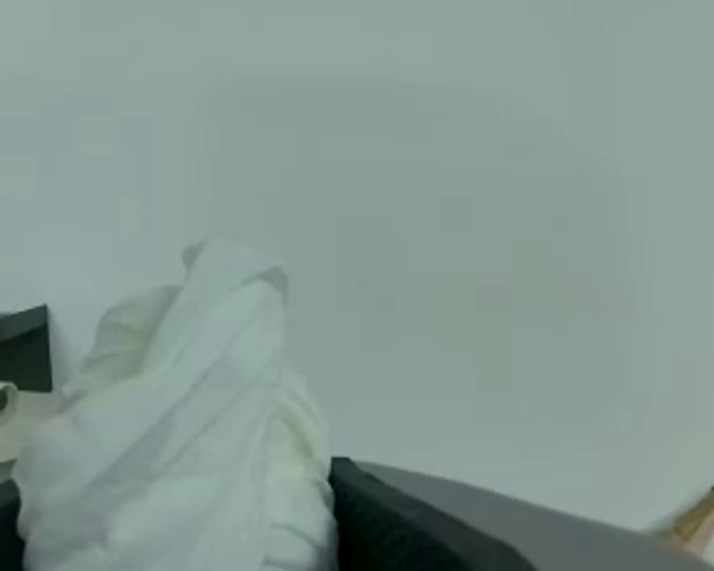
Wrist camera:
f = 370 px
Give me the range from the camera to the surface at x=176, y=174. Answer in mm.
315 mm.

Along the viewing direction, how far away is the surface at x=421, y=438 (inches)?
17.1 in.

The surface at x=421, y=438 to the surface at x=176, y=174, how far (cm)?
38.8 cm.

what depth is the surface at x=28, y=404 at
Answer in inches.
11.1 in.

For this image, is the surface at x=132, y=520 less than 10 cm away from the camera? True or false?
True.

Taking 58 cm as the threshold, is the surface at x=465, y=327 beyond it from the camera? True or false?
False.

